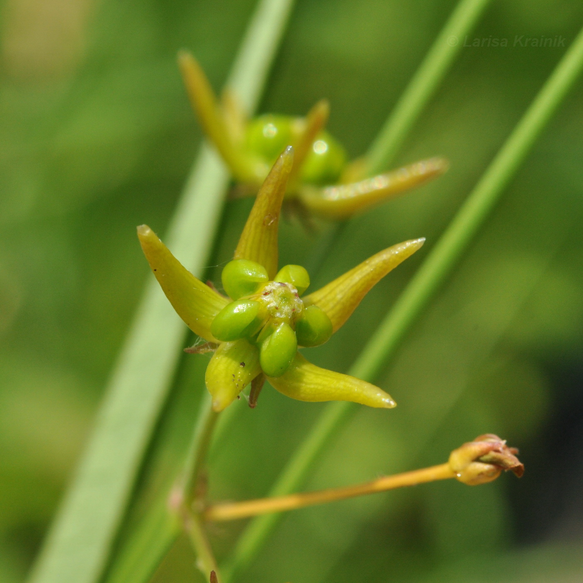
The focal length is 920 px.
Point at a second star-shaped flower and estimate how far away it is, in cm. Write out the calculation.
Location: (270, 307)
Endpoints: (140, 226), (394, 403)
Apparent size = sqrt((394 - 140)^2 + (403 - 226)^2) = 310 px
Real size: about 1.4 cm
Depth = focal length * real size / apparent size = 920 * 1.4 / 310 = 4.2 cm
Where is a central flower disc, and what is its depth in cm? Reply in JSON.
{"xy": [281, 301], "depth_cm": 4.3}
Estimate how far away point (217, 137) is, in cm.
6.4
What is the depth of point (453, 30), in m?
0.055
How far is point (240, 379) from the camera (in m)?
0.042
